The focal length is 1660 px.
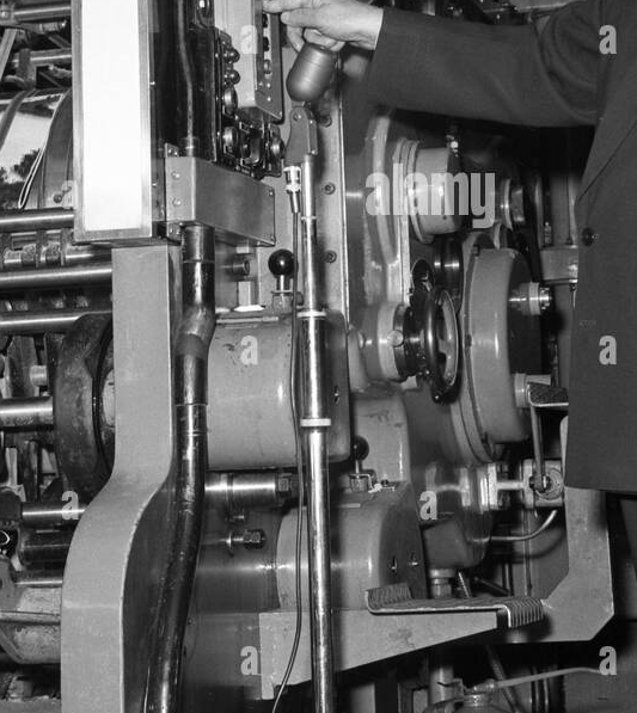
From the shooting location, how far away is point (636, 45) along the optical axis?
7.95 feet

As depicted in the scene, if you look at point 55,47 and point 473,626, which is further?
point 55,47

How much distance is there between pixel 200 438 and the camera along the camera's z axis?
2787mm

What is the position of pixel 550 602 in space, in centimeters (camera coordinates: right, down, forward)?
(53, 57, 383)

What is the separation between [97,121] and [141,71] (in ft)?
0.37

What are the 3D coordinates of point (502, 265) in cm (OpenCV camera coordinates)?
(45, -22, 400)

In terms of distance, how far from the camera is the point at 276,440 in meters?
2.96

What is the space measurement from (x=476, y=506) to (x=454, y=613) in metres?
0.85

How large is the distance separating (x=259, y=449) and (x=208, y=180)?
49cm

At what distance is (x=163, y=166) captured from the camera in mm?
2767

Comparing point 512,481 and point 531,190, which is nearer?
point 512,481

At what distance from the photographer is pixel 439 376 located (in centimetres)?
362

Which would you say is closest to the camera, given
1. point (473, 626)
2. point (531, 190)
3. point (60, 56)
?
point (473, 626)

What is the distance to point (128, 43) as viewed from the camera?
2742mm

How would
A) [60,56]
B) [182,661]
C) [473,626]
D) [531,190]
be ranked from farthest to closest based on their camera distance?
1. [531,190]
2. [60,56]
3. [473,626]
4. [182,661]

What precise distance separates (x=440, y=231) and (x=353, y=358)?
1.62 feet

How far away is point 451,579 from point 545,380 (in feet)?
1.71

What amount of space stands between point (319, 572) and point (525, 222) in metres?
2.28

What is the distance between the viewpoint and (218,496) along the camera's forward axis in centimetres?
305

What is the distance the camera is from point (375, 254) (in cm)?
362

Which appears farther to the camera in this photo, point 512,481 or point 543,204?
point 543,204

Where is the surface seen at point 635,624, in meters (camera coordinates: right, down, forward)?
(1.01, 0.85, 5.30)

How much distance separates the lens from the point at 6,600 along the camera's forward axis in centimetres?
325
